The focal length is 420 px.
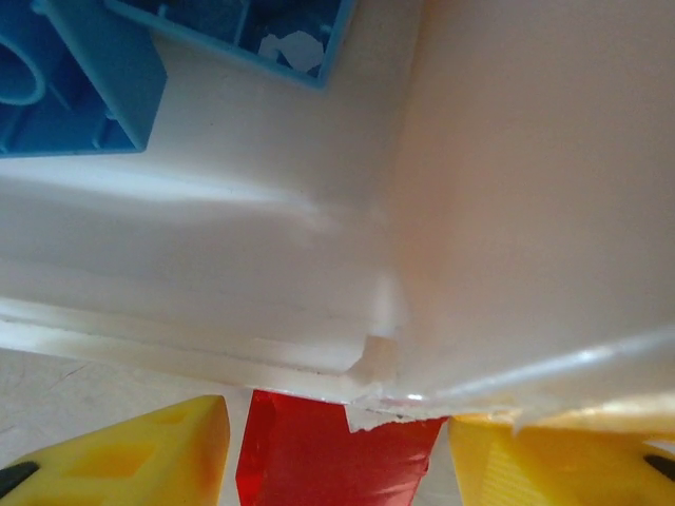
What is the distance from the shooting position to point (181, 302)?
0.312 ft

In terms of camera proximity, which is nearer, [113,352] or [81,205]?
[113,352]

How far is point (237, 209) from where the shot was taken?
0.287 ft

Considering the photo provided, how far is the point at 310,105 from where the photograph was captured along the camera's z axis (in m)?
0.078

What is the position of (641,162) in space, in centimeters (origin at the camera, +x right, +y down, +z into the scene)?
(5.8, -1.7, 7.7)

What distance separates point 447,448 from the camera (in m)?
0.105

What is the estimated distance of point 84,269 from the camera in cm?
9.3

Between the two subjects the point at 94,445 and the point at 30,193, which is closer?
the point at 94,445

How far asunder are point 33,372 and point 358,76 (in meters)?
0.103

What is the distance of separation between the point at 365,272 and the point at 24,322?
0.061 meters

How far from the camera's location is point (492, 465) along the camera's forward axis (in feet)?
0.209

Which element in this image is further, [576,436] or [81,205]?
[81,205]

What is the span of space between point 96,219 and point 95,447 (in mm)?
47

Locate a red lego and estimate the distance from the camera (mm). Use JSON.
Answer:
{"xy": [328, 464], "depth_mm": 84}

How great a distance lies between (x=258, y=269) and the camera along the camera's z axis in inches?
3.63

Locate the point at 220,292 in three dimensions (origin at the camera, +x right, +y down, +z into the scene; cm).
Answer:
(-2.5, 0.9, 9.4)

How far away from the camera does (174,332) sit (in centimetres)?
6.4

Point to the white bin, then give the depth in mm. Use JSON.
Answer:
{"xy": [211, 242], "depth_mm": 91}

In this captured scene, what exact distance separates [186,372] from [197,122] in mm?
46
